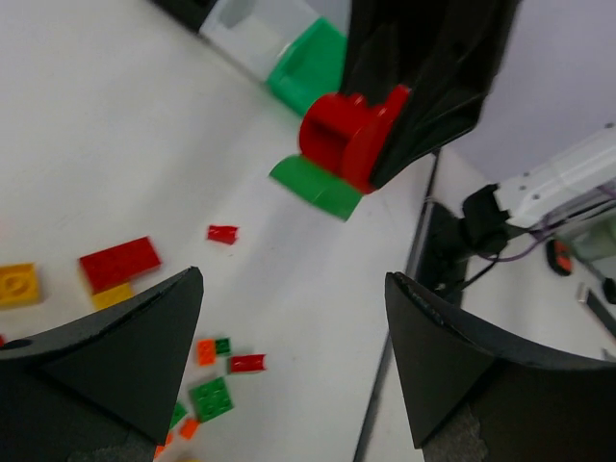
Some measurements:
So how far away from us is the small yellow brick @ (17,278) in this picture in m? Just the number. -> 0.314
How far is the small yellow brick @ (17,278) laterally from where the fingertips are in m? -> left: 0.239
